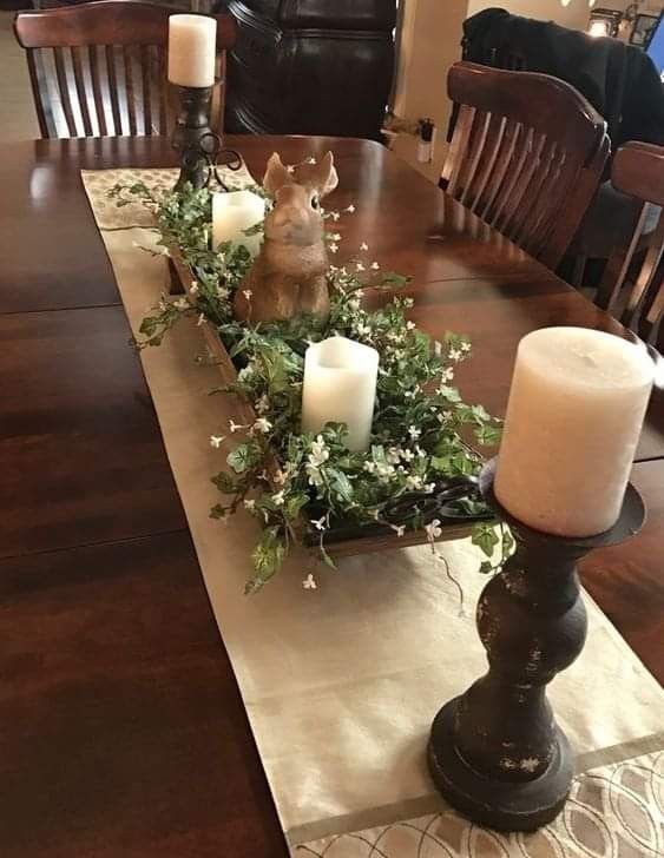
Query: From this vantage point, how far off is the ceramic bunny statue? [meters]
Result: About 1.73 m
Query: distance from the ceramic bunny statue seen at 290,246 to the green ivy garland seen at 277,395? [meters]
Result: About 0.21 m
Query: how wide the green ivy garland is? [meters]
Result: About 0.32 m
